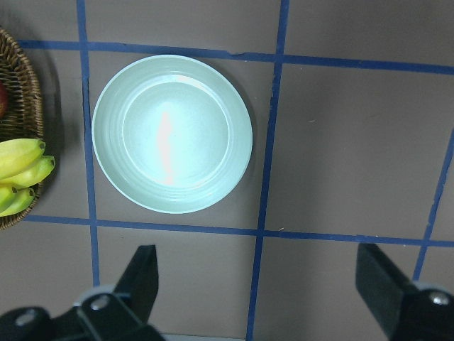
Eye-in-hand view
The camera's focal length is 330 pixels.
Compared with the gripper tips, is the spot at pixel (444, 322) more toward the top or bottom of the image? bottom
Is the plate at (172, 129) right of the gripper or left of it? left
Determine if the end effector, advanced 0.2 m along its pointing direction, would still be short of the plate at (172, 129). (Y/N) Y
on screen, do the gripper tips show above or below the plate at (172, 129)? below
